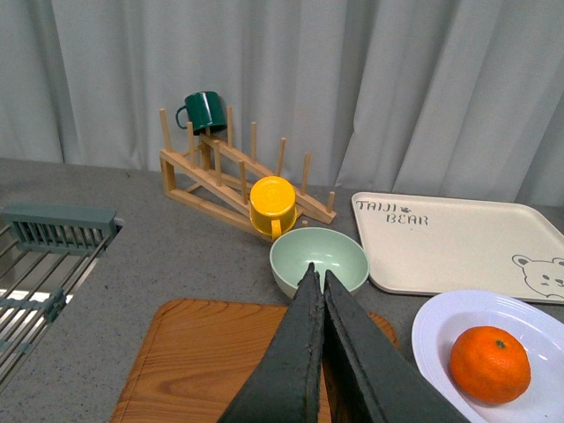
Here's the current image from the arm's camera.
Which is closer to the camera if you compare the surface at <247, 351> and the surface at <439, 279>? Use a full sentence.
Of the surface at <247, 351> and the surface at <439, 279>, the camera is closer to the surface at <247, 351>.
Is distance camera to the surface at <387, 151> smaller than 60 cm? Answer yes or no.
No
Find the depth of the surface at <226, 241>. Use a full sentence.
The z-distance from the camera to the surface at <226, 241> is 59.6 cm.
Is the surface at <176, 329> more in the foreground than the surface at <197, 201>? Answer yes or no.
Yes
Any idea how far the surface at <197, 201> is from the surface at <226, 241>? Use a full sentence.
A string stretched from the surface at <197, 201> to the surface at <226, 241> would measure 12.1 cm.
How much is the distance from the surface at <387, 151> to the surface at <176, 329>? Reply in plain English.
Straight-line distance, the surface at <387, 151> to the surface at <176, 329>: 53.6 cm.
